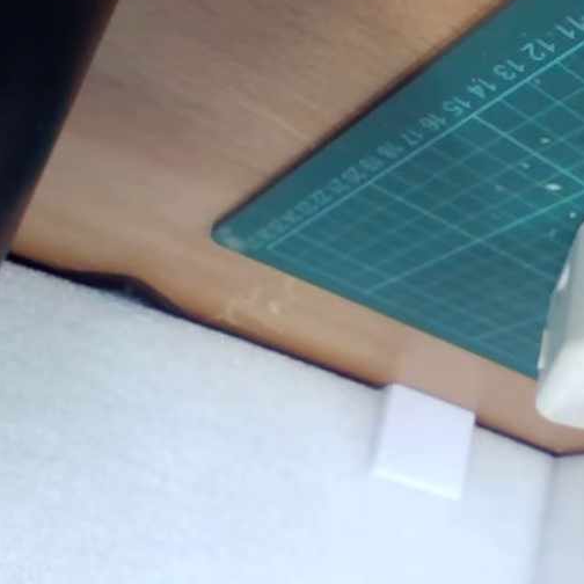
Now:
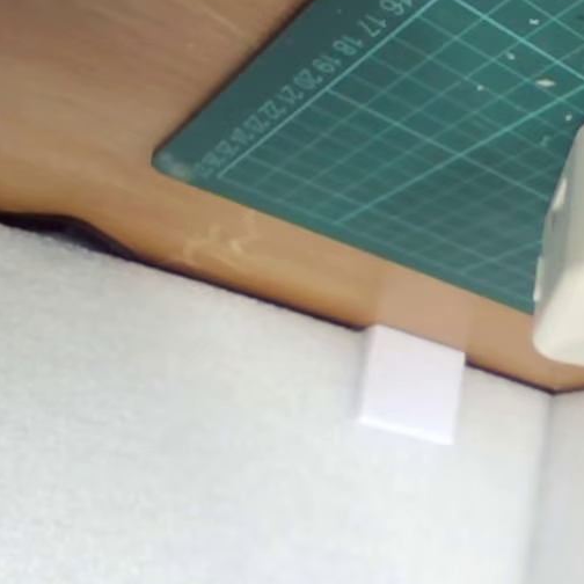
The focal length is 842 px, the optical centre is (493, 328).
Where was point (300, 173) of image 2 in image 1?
[340, 249]
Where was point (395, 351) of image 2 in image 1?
[411, 409]
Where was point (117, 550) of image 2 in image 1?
[150, 582]
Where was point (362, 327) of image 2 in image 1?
[381, 385]
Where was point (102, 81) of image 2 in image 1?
[179, 168]
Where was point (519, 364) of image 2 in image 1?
[524, 426]
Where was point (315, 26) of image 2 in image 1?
[365, 135]
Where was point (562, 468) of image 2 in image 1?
[563, 525]
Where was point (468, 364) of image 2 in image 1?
[478, 424]
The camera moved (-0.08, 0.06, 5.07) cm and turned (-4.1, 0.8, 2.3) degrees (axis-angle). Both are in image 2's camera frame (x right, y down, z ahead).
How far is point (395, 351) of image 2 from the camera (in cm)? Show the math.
In image 1: (411, 409)
Lens distortion: small
With the camera's turn undone = (411, 409) rotated by (4.1, -0.8, -2.3) degrees = (402, 352)
Shift in x = 402 - 395 = 7 px, too small to triangulate
Depth ≈ 59.6 cm
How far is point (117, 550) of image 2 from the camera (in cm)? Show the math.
In image 1: (150, 582)
Lens distortion: too large to triangulate
Depth ≈ 48.3 cm
